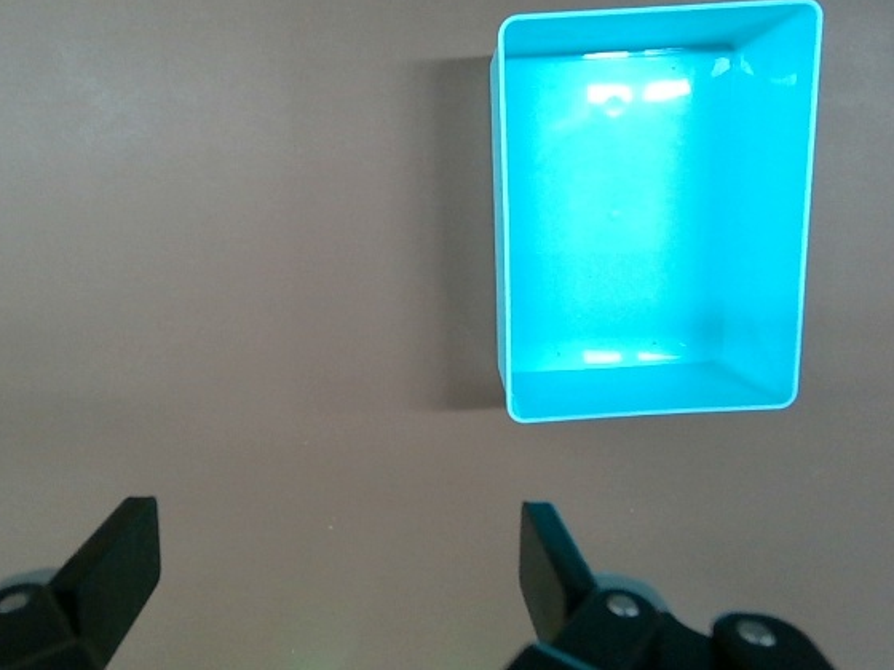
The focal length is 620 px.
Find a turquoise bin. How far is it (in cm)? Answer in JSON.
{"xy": [655, 128], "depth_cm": 57.0}
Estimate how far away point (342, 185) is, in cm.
58.0
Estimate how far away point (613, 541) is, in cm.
64.5
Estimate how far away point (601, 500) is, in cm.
63.6
